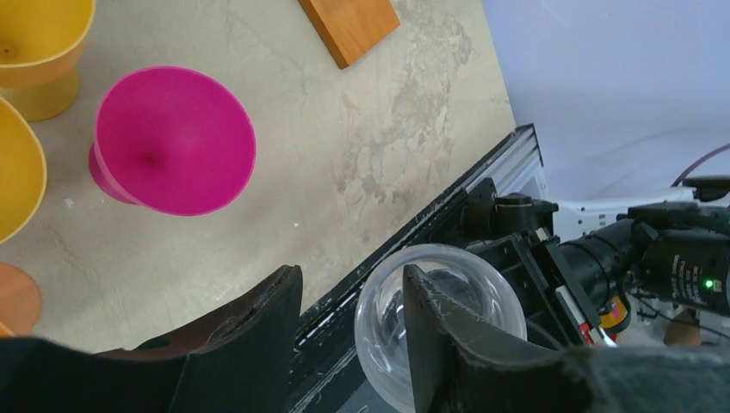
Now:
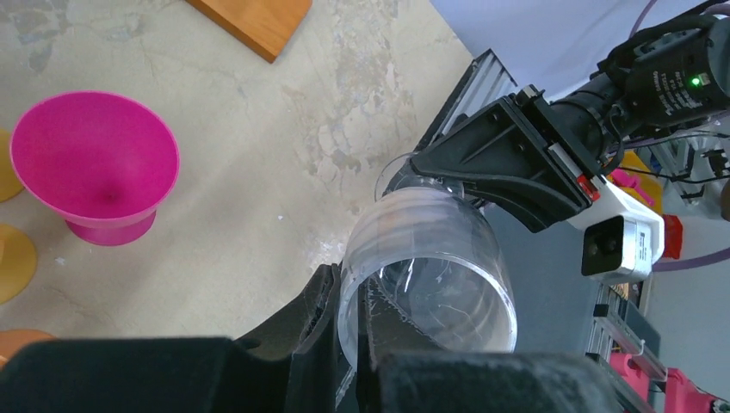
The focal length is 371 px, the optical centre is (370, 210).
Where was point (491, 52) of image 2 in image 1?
[532, 127]
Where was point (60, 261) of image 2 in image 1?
[68, 203]
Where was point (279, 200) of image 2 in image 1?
[301, 207]
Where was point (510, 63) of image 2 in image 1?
[545, 142]
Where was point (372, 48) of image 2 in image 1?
[434, 87]
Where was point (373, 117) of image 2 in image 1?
[412, 153]
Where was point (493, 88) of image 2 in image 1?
[523, 161]
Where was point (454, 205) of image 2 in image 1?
moved
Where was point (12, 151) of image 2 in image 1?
[99, 114]
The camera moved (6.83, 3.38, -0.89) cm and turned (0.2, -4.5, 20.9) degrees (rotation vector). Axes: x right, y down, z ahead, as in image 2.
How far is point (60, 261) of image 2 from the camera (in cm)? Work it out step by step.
Match in image 1: (68, 203)
Lens distortion: small
Corrected for the turn = (68, 203) rotated by (-0.2, 4.5, -20.9) degrees = (129, 302)
Shift in x = 129 − 60 = 69 px
Pixels from centre = 129 − 370 = -241 px
Depth = (focal length × move right − pixels from centre × move ahead) ÷ shift = (371 × 6.83 − (-241) × (-0.89)) ÷ 69 = (2533.93 − 214.49) ÷ 69 = 2319.44 ÷ 69 = 33.6 cm
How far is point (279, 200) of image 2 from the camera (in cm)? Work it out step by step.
Match in image 1: (301, 207)
Lens distortion: small
Corrected for the turn = (301, 207) rotated by (-0.2, 4.5, -20.9) degrees = (334, 228)
Shift in x = 334 − 279 = 55 px
Pixels from centre = 334 − 370 = -36 px
Depth = (focal length × move right − pixels from centre × move ahead) ÷ shift = (371 × 6.83 − (-36) × (-0.89)) ÷ 55 = (2533.93 − 32.04) ÷ 55 = 2501.89 ÷ 55 = 45.5 cm
